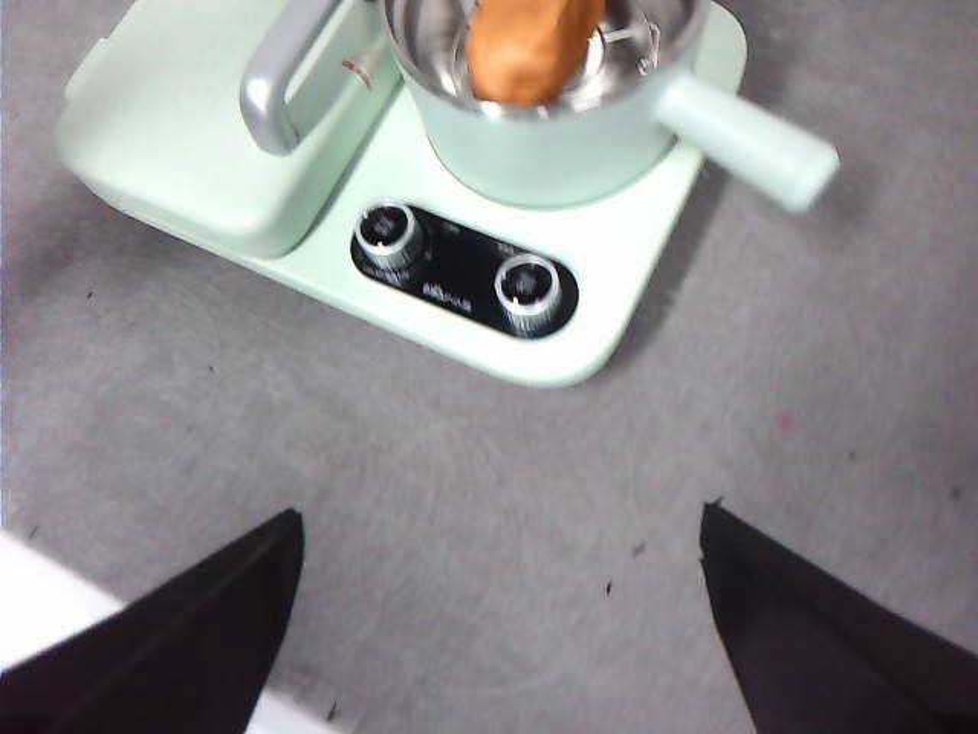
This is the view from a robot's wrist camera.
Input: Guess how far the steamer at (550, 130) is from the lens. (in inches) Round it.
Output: 12
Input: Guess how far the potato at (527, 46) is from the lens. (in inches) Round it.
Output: 13
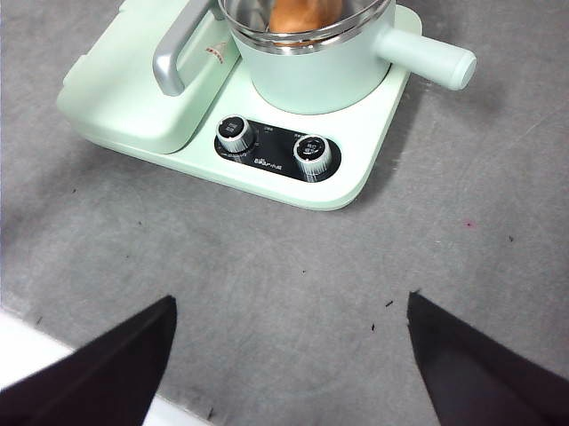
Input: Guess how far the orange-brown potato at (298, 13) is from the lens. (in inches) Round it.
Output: 14
